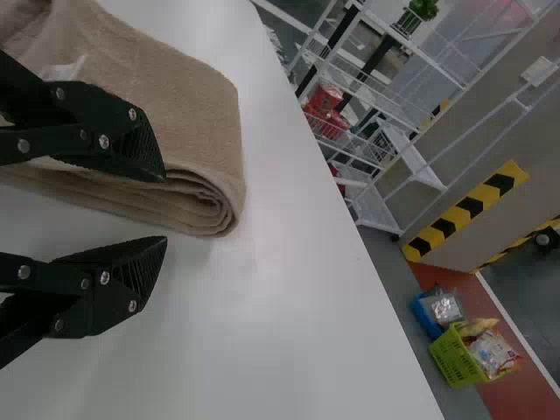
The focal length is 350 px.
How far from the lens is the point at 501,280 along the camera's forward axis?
2866 mm

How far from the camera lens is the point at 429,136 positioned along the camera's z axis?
7.179 feet

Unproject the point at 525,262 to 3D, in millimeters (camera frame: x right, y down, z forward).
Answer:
(2525, 577, 3572)

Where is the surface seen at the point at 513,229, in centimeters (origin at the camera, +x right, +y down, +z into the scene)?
(144.6, 13.8, 215.6)

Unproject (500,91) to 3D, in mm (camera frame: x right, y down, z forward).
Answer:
(1185, -639, 1866)

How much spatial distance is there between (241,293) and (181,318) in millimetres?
48

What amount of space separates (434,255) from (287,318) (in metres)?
2.170

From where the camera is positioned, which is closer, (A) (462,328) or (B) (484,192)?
(A) (462,328)

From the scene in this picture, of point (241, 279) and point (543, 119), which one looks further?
point (543, 119)

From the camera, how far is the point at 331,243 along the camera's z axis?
337mm

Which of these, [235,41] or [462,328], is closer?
[235,41]

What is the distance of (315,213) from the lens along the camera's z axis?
0.358 m

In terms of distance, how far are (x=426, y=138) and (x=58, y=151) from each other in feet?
7.710

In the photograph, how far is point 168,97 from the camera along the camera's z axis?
27.4 cm

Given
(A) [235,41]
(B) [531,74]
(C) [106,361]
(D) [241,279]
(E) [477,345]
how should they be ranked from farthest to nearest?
(B) [531,74]
(E) [477,345]
(A) [235,41]
(D) [241,279]
(C) [106,361]

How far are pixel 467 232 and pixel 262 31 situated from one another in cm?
182.4

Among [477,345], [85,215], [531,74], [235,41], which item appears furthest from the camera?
[531,74]

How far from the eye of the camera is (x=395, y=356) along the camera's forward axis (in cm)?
27.5

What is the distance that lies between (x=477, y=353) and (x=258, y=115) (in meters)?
1.536

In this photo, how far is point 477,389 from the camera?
1694 millimetres

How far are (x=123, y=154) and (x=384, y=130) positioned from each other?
2.051 meters

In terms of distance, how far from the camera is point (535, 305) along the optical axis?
287.9 cm

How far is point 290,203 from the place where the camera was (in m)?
0.346
